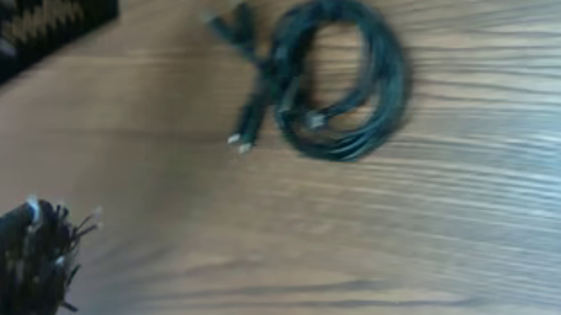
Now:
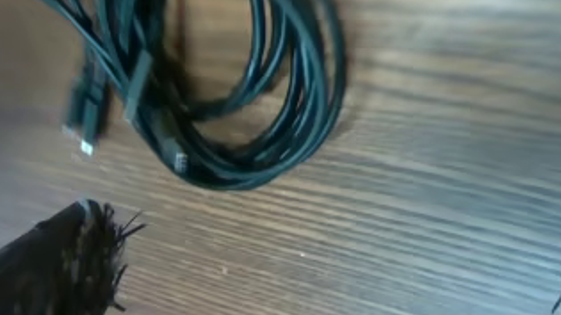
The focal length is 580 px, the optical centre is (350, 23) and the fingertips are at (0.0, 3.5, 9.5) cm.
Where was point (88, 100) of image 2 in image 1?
[250, 118]
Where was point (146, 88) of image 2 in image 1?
[294, 98]
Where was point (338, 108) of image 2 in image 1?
[404, 109]
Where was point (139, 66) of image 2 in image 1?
[291, 86]
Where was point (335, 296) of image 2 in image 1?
[399, 232]
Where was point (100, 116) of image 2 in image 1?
[256, 128]
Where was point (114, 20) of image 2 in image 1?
[277, 63]
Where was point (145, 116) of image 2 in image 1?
[288, 117]
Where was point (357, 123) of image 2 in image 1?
[415, 117]
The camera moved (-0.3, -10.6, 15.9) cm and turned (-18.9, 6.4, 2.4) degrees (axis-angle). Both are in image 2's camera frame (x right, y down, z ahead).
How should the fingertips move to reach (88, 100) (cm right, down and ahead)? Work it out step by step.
Match in image 1: (250, 118)
Lens distortion: small
Without the rotation = (250, 118) rotated by (18.9, -6.4, -2.4) degrees = (181, -70)
Shift in y = -70 - 100 = -170 px
Pixels from centre = -70 - 23 = -93 px
Depth = (focal length * move down - pixels from centre * move ahead) / shift = (580 * (-10.6) - (-93) * 15.9) / (-170) = (-6148 - (-1478.7)) / (-170) = -4669.3 / (-170) = 27.5 cm
Right of the camera = (x - centre x) * depth / focal length = (88 - 350) * 27.5 / 580 = -12.4 cm
Down from the camera = (y - centre y) * depth / focal length = (100 - 23) * 27.5 / 580 = 3.7 cm
Offset = (right, down, depth) - fingertips = (-12.4, 3.7, 27.5) - (0.0, 3.5, 9.5) = (-12.4, 0.2, 18.0) cm
Between the fingers? no
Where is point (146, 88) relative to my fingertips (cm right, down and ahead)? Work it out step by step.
Match in image 1: (294, 98)
Lens distortion: small
Without the rotation = (294, 98) rotated by (18.9, -6.4, -2.4) degrees = (225, -92)
Shift in y = -92 - 88 = -180 px
Pixels from centre = -92 - 23 = -115 px
Depth = (focal length * move down - pixels from centre * move ahead) / shift = (580 * (-10.6) - (-115) * 15.9) / (-180) = (-6148 - (-1828.5)) / (-180) = -4319.5 / (-180) = 24.0 cm
Right of the camera = (x - centre x) * depth / focal length = (146 - 350) * 24.0 / 580 = -8.4 cm
Down from the camera = (y - centre y) * depth / focal length = (88 - 23) * 24.0 / 580 = 2.7 cm
Offset = (right, down, depth) - fingertips = (-8.4, 2.7, 24.0) - (0.0, 3.5, 9.5) = (-8.4, -0.8, 14.5) cm
Between the fingers? no
